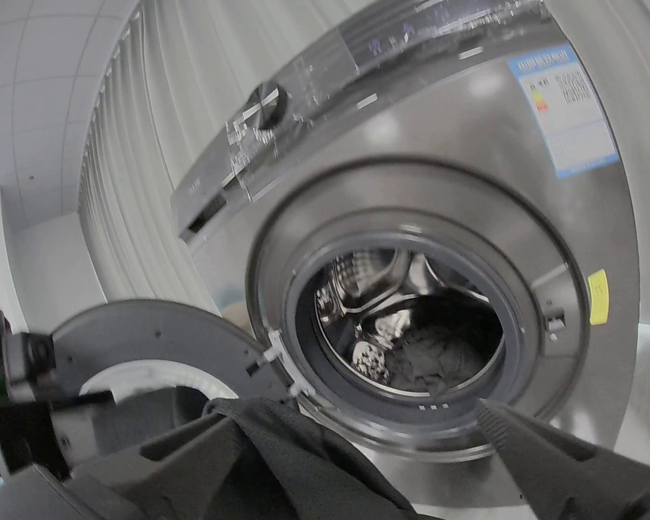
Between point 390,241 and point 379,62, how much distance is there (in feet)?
0.574

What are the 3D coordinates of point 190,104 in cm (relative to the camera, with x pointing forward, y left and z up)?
(91.7, 61.8, 69.4)

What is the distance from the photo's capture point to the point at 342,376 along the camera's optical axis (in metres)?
0.408

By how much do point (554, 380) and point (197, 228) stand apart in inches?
22.36

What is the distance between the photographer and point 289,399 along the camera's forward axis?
0.365m

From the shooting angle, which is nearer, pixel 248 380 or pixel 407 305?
pixel 248 380

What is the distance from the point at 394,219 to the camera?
238 millimetres

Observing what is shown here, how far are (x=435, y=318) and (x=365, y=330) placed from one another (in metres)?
0.233

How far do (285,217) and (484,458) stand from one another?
47.6 cm

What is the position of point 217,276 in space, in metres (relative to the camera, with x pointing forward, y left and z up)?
(0.412, 0.190, -0.026)

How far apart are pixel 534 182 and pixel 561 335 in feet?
0.532

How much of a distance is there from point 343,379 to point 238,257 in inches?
10.85

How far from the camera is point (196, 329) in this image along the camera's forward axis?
323 millimetres

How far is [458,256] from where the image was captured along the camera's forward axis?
0.210 m

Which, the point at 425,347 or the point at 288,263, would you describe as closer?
the point at 288,263

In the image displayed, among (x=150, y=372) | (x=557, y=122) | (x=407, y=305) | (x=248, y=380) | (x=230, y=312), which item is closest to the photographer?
(x=557, y=122)

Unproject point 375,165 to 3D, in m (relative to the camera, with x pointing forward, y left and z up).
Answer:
(0.227, -0.048, 0.095)

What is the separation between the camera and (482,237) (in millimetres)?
198

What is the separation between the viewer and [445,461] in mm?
282

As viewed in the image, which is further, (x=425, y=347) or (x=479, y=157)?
(x=425, y=347)

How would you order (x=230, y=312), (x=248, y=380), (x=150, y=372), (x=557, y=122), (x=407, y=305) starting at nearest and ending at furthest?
(x=557, y=122)
(x=150, y=372)
(x=248, y=380)
(x=230, y=312)
(x=407, y=305)

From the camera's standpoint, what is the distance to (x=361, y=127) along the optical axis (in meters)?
0.217

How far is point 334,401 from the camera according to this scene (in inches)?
14.71
